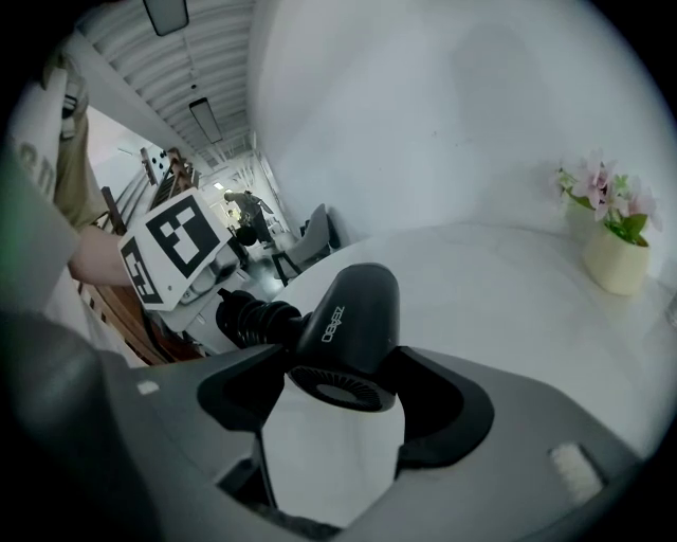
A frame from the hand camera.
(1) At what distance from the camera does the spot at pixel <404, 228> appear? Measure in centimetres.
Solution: Close to 60.0 cm.
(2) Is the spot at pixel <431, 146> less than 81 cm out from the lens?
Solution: Yes.
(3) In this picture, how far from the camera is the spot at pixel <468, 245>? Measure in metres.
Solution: Its depth is about 0.270 m.
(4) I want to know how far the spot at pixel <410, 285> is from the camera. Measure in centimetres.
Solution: The depth is 25.2 cm.
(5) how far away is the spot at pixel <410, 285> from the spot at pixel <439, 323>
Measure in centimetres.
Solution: Somewhere around 8.2 cm.
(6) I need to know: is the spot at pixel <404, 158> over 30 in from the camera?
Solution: No.
